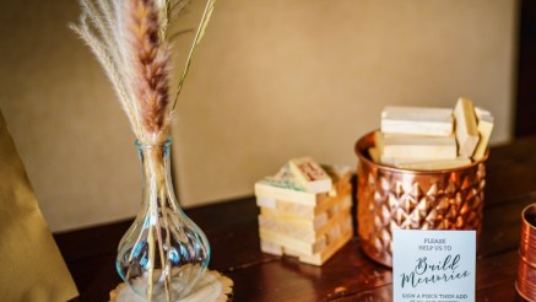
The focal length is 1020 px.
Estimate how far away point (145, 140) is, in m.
0.909
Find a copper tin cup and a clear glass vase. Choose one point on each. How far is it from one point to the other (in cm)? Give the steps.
Copper tin cup: at (413, 200), depth ≈ 101.4 cm
Clear glass vase: at (161, 236), depth ≈ 94.7 cm
Offset in the image plane ≈ 23.9 cm
Depth offset = 101.4 - 94.7 = 6.7 cm
Total distance = sqrt(offset in the image plane^2 + depth offset^2) = sqrt(23.9^2 + 6.7^2) = 24.8 cm
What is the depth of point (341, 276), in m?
1.043
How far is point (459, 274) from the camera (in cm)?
97.0
